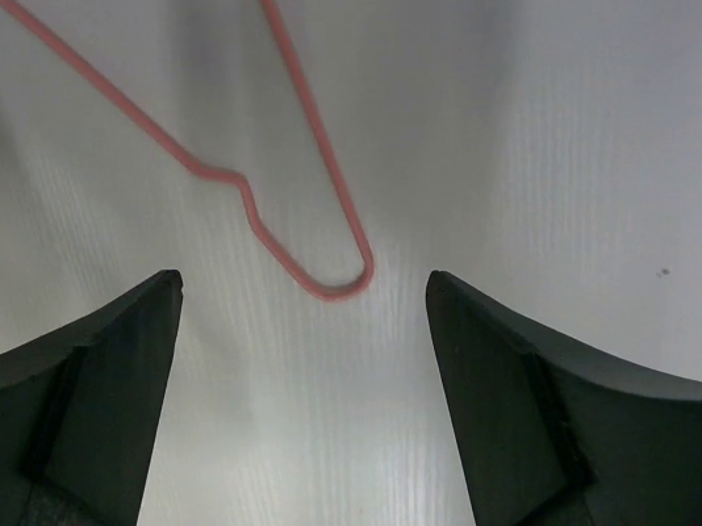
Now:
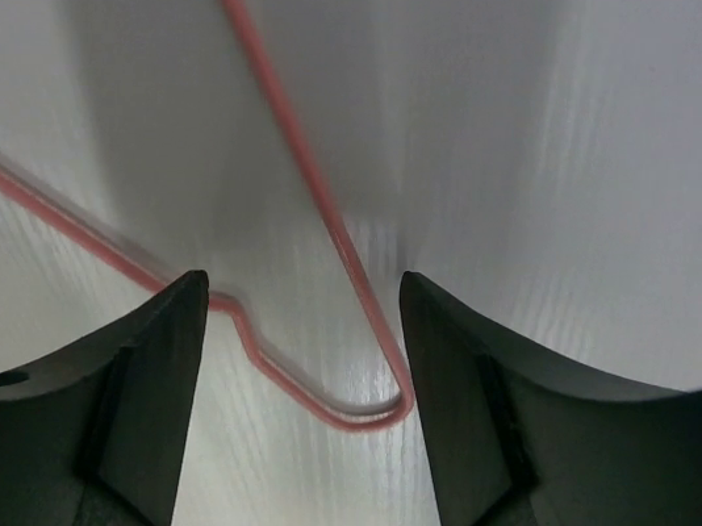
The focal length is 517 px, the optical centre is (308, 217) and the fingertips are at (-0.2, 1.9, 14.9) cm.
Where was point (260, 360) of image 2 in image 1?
[262, 233]
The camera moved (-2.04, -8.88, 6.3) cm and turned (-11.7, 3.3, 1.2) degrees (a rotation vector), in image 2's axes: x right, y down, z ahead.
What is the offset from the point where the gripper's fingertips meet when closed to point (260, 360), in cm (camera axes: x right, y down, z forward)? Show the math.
Same point in image 1: (262, 233)
Lens distortion: small
Without the rotation = (262, 233) rotated by (11.7, -3.3, -1.2) degrees = (230, 128)
Disparity in y = 128 - 360 = -232 px
Pixels from centre = 128 - 217 = -89 px
Depth = (focal length · move down - pixels from centre · move ahead) / disparity = (517 · (-8.88) - (-89) · 6.3) / (-232) = (-4590.96 - (-560.7)) / (-232) = -4030.26 / (-232) = 17.4 cm
Right of the camera = (x - centre x) · depth / focal length = (260 - 308) · 17.4 / 517 = -1.6 cm
Down from the camera = (y - centre y) · depth / focal length = (360 - 217) · 17.4 / 517 = 4.8 cm
From the fingertips = (right, down, depth) - fingertips = (-1.6, 4.8, 17.4) - (-0.2, 1.9, 14.9) = (-1.4, 2.9, 2.5) cm
Between the fingers? no
